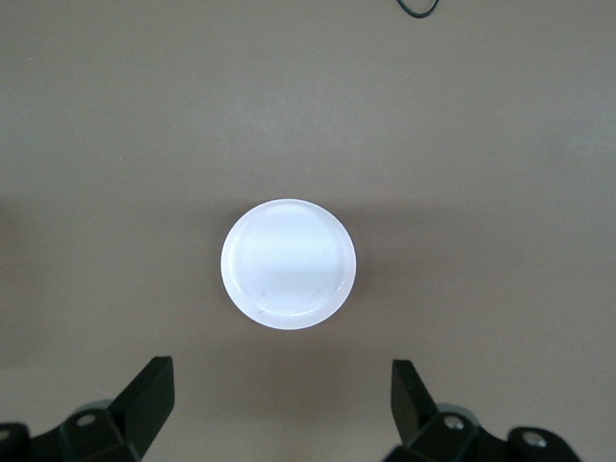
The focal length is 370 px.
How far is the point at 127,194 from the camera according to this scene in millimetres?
507

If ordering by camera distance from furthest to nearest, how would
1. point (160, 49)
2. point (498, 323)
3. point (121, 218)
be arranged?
1. point (498, 323)
2. point (121, 218)
3. point (160, 49)

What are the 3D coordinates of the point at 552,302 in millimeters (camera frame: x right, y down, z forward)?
(357, 103, 544)

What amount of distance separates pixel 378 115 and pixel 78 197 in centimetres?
42.3

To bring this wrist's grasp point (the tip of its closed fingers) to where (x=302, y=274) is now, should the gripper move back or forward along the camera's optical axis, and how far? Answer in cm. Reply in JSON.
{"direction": "forward", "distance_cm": 36.0}

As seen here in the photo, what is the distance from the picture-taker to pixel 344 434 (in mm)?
576

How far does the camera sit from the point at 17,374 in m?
0.552

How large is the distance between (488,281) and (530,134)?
211 mm

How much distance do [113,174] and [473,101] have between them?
493mm

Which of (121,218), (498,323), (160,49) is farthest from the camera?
(498,323)

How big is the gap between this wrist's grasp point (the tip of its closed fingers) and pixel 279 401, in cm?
44.9

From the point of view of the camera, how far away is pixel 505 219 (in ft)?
1.708

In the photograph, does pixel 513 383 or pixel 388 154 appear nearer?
pixel 388 154

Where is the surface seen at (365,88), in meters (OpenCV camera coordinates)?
(0.072, -0.189, 0.487)

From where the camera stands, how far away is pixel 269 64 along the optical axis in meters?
0.480

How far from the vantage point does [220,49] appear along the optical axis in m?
0.476

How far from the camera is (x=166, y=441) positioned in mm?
574

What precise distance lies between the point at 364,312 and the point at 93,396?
0.428 meters

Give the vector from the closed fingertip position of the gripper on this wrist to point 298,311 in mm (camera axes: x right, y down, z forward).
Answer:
(-6, 53, 369)

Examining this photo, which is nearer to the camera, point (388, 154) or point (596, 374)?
point (388, 154)

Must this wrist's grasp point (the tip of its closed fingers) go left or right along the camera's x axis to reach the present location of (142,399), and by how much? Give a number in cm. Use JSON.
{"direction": "left", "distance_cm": 4.4}

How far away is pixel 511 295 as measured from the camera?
54.1 cm

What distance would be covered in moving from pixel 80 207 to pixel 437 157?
494 mm

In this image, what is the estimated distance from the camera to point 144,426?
124 millimetres

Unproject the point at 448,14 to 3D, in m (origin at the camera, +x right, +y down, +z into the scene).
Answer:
(0.176, -0.278, 0.472)

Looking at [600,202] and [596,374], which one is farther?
[596,374]

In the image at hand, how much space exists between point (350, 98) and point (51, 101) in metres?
0.393
